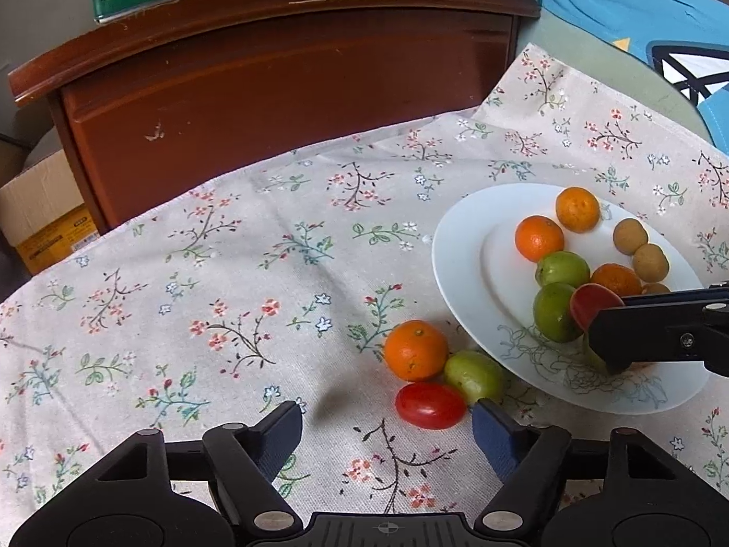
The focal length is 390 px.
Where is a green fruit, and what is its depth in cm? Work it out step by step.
Location: (473, 373)
Edge pixels: (445, 380), (503, 373)
Span in the image = sqrt((503 - 445)^2 + (380 - 373)^2) = 58 px
True span: about 2.7 cm
Distance from the camera = focal length * true span / span in the image = 390 * 2.7 / 58 = 18.2 cm
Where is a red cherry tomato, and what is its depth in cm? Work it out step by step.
Location: (424, 404)
Edge pixels: (427, 428), (434, 382)
Span in the image = sqrt((434 - 427)^2 + (428 - 382)^2) = 47 px
True span: about 2.1 cm
Distance from the camera = focal length * true span / span in the image = 390 * 2.1 / 47 = 17.4 cm
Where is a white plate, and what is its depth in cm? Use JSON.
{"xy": [488, 286], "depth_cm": 22.4}
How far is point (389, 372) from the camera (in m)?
0.192
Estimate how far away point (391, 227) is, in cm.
26.8
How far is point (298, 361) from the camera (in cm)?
19.4
